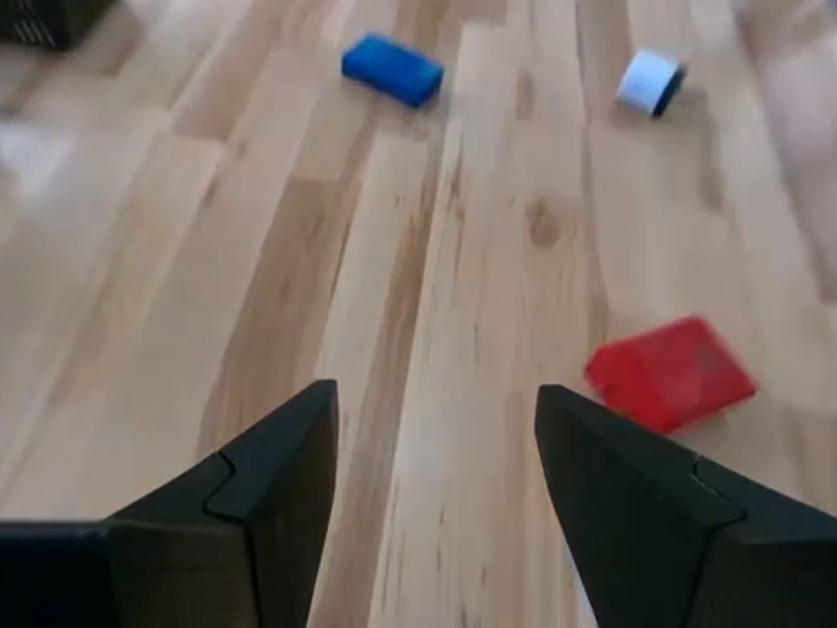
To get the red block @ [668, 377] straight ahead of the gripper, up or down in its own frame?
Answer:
down
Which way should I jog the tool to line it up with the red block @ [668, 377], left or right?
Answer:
right
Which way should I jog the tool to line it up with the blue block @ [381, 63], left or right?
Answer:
left
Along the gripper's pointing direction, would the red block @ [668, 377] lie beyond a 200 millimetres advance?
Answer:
nope
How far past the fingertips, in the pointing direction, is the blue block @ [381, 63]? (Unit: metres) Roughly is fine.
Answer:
0.31 metres
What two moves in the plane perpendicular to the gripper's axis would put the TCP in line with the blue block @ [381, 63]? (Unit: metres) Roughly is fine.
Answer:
0.02 metres to the left, then 0.09 metres up
